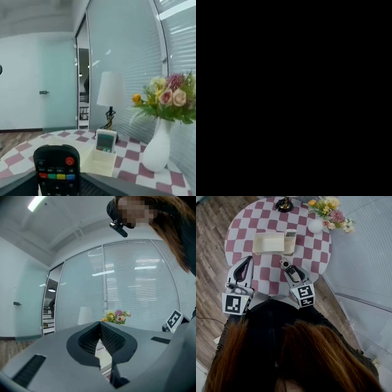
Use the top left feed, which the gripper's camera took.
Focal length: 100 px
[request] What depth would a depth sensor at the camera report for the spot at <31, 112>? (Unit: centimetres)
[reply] ~196 centimeters
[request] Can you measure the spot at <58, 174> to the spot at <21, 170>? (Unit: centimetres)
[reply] ~33 centimeters
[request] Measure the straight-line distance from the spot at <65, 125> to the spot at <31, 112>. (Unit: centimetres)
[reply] ~93 centimeters
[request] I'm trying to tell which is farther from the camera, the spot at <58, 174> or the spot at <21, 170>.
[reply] the spot at <21, 170>
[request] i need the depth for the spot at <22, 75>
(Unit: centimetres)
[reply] ~186 centimeters
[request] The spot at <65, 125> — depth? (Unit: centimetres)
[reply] ~230 centimeters
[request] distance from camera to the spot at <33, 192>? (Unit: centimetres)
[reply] ~5 centimeters
